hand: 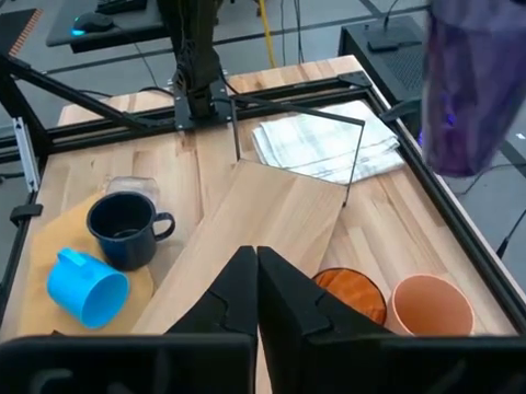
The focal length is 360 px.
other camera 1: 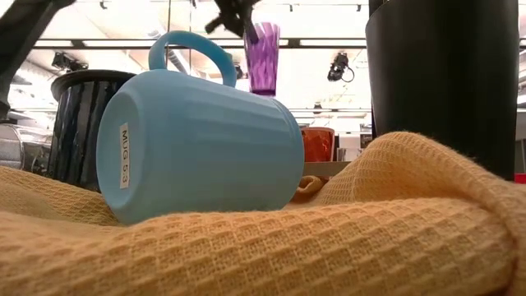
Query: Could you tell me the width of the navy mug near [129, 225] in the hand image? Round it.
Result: Around 0.09 m
